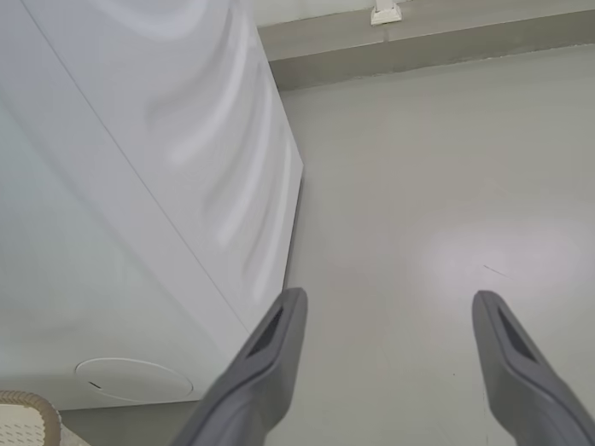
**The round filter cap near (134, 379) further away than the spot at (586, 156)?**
no

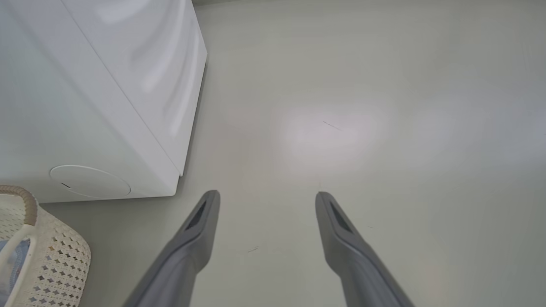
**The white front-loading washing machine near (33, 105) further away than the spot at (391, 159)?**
no

